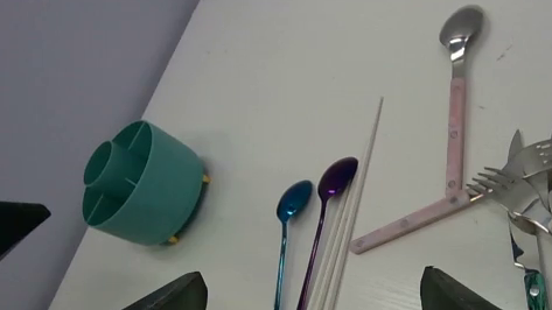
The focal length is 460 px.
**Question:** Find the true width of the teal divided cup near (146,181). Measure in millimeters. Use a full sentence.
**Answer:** The width of the teal divided cup near (146,181) is 143 millimeters.

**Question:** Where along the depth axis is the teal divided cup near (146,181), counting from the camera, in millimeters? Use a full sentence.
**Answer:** Relative to the camera, the teal divided cup near (146,181) sits at a depth of 518 millimeters.

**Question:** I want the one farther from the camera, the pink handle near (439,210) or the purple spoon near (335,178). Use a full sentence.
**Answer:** Depth comparison of the pink handle near (439,210) and the purple spoon near (335,178): the farther is the purple spoon.

